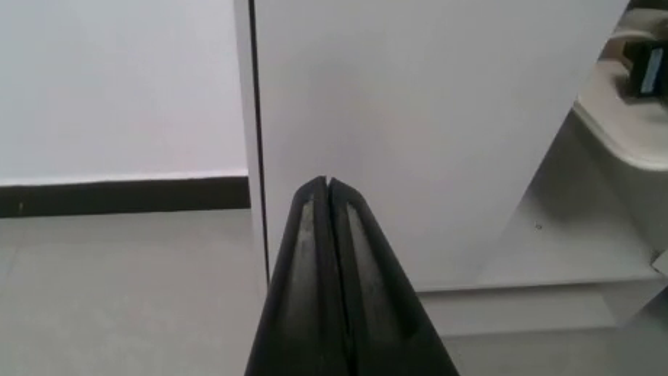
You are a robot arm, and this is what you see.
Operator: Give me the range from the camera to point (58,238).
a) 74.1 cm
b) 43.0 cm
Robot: a
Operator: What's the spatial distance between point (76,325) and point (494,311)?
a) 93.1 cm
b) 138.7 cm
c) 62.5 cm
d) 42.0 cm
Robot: c
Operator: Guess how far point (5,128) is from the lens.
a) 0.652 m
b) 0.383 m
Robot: a
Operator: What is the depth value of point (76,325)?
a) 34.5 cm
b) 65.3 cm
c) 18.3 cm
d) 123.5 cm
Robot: b
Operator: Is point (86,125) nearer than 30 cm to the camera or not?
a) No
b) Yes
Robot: a
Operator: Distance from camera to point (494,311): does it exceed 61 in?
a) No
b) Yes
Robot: a
